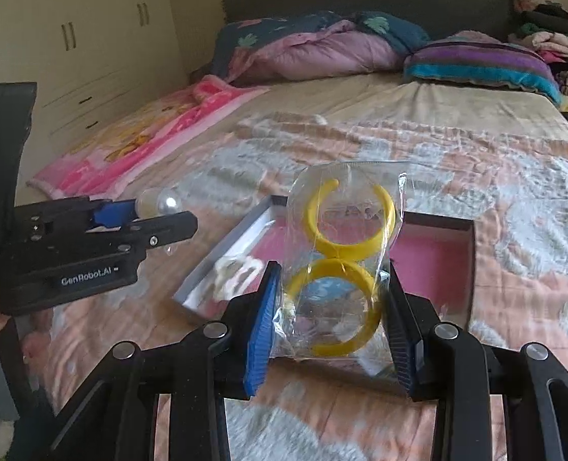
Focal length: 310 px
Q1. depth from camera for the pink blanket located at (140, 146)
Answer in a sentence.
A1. From the look of it, the pink blanket located at (140, 146) is 85.1 cm from the camera.

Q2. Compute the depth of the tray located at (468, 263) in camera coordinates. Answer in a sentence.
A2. Looking through the camera, the tray located at (468, 263) is about 31.3 cm away.

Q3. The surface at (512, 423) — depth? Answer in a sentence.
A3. The distance between the lens and the surface at (512, 423) is 5.0 cm.

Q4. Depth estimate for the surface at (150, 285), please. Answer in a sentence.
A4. The camera sees the surface at (150, 285) at a depth of 41.1 cm.

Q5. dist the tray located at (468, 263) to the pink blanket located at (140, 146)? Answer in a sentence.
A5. The 3D distance between the tray located at (468, 263) and the pink blanket located at (140, 146) comes to 89.1 cm.

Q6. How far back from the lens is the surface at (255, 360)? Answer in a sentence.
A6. The surface at (255, 360) sits 7.7 cm from the camera.

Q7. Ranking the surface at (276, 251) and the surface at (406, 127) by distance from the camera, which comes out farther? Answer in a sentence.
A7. Of the surface at (276, 251) and the surface at (406, 127), the more remote from the camera is the surface at (406, 127).

